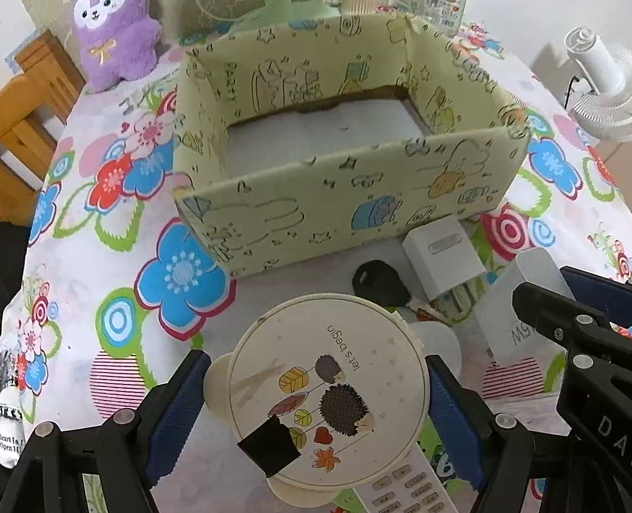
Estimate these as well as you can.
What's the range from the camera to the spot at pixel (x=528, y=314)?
around 11.3 cm
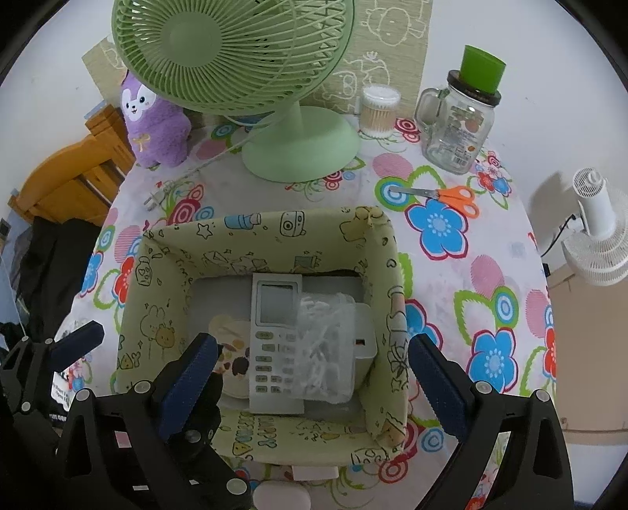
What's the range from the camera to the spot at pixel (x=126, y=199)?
around 32.8 cm
